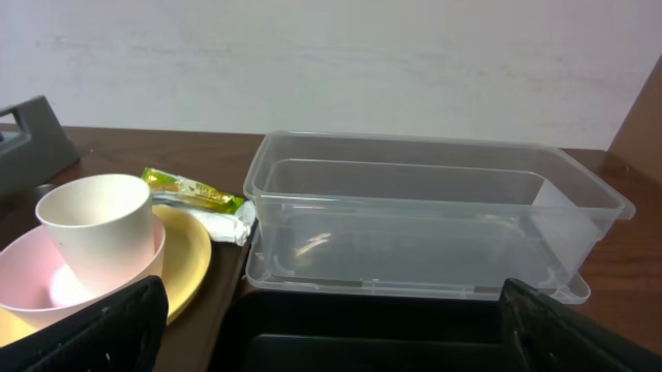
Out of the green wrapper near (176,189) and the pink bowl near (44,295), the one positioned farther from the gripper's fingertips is the green wrapper.
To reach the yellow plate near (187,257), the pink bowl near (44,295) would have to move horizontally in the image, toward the right.
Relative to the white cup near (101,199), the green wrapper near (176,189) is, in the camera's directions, 13mm to the right, 7mm up and 110mm forward.
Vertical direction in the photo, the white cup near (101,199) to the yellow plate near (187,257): down.
